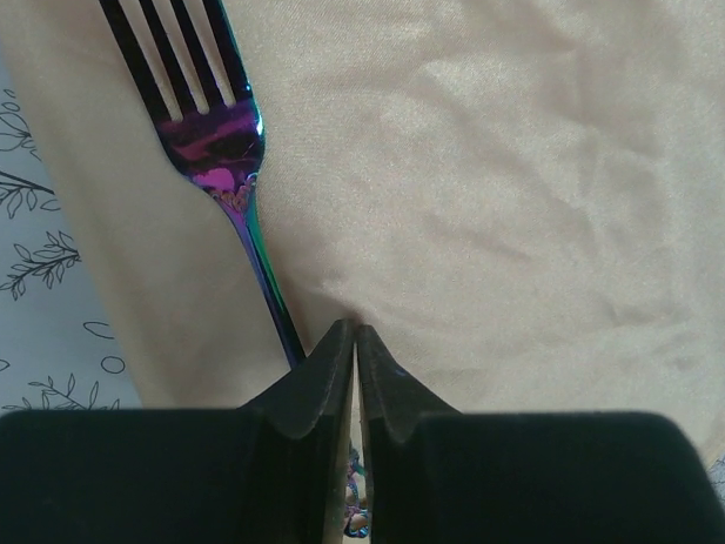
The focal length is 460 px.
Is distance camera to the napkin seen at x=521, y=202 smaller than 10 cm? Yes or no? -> no
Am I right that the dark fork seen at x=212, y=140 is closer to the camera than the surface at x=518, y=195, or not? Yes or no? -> yes
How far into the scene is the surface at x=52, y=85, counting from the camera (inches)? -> 4.3 in
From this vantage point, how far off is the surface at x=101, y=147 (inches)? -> 4.6 in
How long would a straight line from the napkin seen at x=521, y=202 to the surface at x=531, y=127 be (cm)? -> 2.4 cm
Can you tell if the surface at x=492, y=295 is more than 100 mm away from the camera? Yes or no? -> yes
